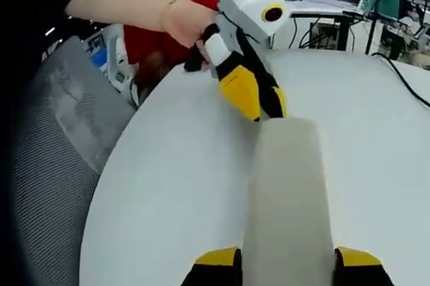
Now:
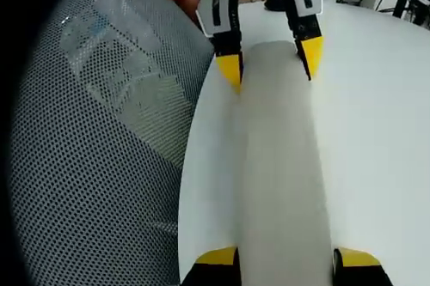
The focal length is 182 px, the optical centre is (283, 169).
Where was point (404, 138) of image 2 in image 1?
[212, 181]
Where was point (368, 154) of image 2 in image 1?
[169, 196]
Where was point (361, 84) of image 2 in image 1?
[199, 134]
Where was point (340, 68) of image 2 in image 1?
[192, 122]
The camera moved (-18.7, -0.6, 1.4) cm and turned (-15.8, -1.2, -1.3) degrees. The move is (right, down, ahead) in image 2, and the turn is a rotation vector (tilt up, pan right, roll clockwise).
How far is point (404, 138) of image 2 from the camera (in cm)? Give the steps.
In image 1: (212, 181)
Lens distortion: too large to triangulate
Estimated depth: about 15.2 cm
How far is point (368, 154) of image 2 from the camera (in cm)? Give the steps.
In image 1: (169, 196)
Lens distortion: too large to triangulate
Estimated depth: about 14.7 cm
